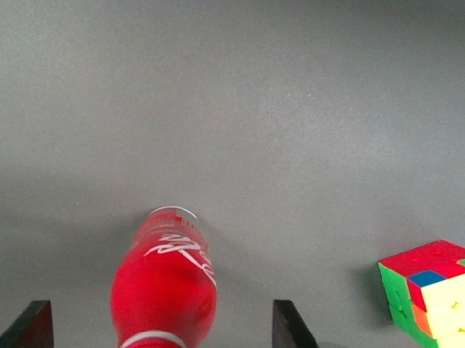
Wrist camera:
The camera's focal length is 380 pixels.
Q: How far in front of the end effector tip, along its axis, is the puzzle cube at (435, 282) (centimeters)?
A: 8.7 cm
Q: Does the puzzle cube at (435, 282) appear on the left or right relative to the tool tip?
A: right
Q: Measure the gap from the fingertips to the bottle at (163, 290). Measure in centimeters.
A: 0.9 cm
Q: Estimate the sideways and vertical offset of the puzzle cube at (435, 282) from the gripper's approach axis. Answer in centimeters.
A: 17.6 cm to the right, 2.7 cm down
